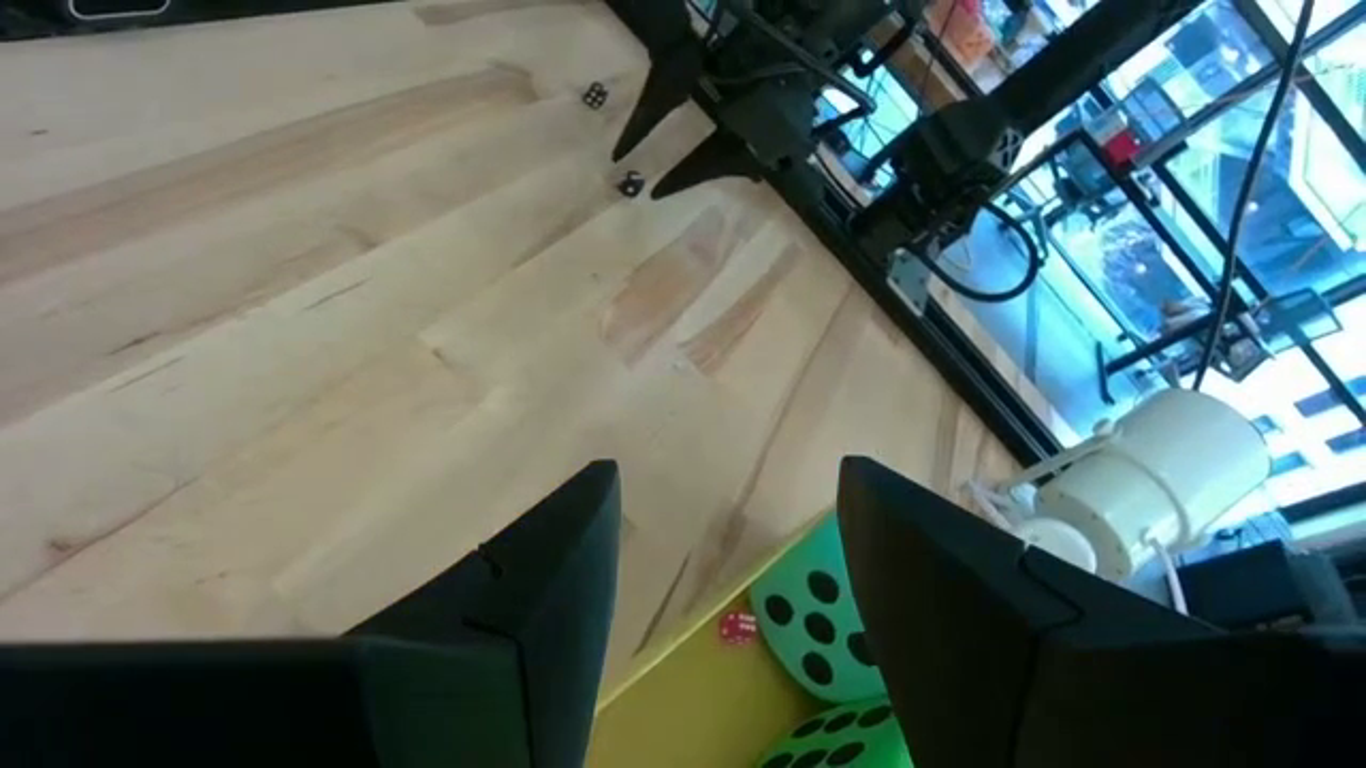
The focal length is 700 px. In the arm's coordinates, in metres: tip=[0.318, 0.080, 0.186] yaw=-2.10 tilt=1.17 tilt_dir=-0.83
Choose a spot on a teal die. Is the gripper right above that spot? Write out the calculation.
Teal die: pixel (799, 594)
Going straight down, the gripper lands at: (367, 754)
Gap right in the picture ≈ 0.170 m
Gap up in the picture ≈ 0.088 m
Picture right, in the arm's axes = (cos(yaw), sin(yaw)) = (cos(-2.10), sin(-2.10)) = (-0.505, -0.863)
Picture up, in the arm's axes = (-sin(yaw), cos(yaw)) = (0.863, -0.505)
Move = gap right × picture right + gap up × picture up = 0.170 × (-0.505, -0.863) + 0.088 × (0.863, -0.505) = (-0.010, -0.191) m
Goal = tip + move = (0.318, 0.080) + (-0.010, -0.191) = (0.308, -0.111) m
Length of the move = √((-0.010)² + (-0.191)²) = 0.191 m
Lined up (within 0.02 m)? 0.191 ≥ 0.02, so no
